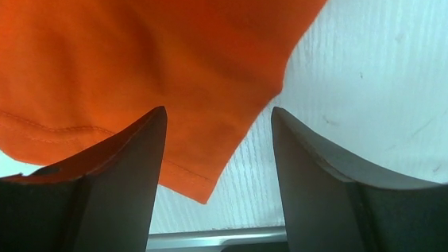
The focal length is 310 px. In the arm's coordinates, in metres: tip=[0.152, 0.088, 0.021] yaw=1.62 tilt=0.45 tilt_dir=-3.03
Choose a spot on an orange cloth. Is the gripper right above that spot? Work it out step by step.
Orange cloth: pixel (118, 1)
Spot straight below the gripper: (217, 103)
Offset right in the image ~ -0.044 m
Offset up in the image ~ 0.052 m
Image right, in the arm's axes = (cos(yaw), sin(yaw)) = (cos(1.62), sin(1.62)) = (-0.049, 0.999)
Image up, in the arm's axes = (-sin(yaw), cos(yaw)) = (-0.999, -0.049)
Move = offset right * image right + offset up * image up = -0.044 * (-0.049, 0.999) + 0.052 * (-0.999, -0.049) = (-0.050, -0.047) m
Goal = tip + move = (0.152, 0.088) + (-0.050, -0.047) = (0.102, 0.041) m
Distance to move = sqrt((-0.050)**2 + (-0.047)**2) = 0.069 m
Lined up (within 0.02 m)? 0.069 >= 0.02, so no
